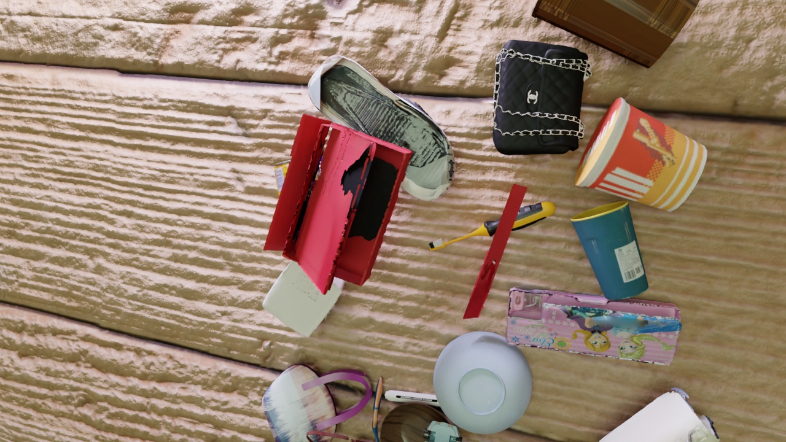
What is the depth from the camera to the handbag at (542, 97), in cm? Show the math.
Opposite edges: (542, 42), (542, 154)
True span parallel to the image plane ≈ 15.2 cm
Apparent span = 154 − 42 = 112 px
Focal length ≈ 560 px
Distance = focal length × true span ÷ apparent span = 560 × 15.2 ÷ 112 = 76.0 cm
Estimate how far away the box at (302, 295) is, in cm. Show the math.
Opposite edges: (337, 279), (302, 335)
True span parallel to the image plane ≈ 10.7 cm
Apparent span = √((337 − 302)² + (335 − 279)²) = 66 px
Distance = focal length × true span ÷ apparent span = 560 × 10.7 ÷ 66 = 90.8 cm
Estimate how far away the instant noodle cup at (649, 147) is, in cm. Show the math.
Opposite edges: (592, 135), (691, 192)
True span parallel to the image plane ≈ 15.0 cm
Apparent span = √((691 − 592)² + (192 − 135)²) = 114 px
Distance = focal length × true span ÷ apparent span = 560 × 15.0 ÷ 114 = 73.7 cm
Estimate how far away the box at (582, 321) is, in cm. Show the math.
Opposite edges: (507, 314), (679, 336)
True span parallel to the image plane ≈ 24.2 cm
Apparent span = √((679 − 507)² + (336 − 314)²) = 173 px
Distance = focal length × true span ÷ apparent span = 560 × 24.2 ÷ 173 = 78.3 cm
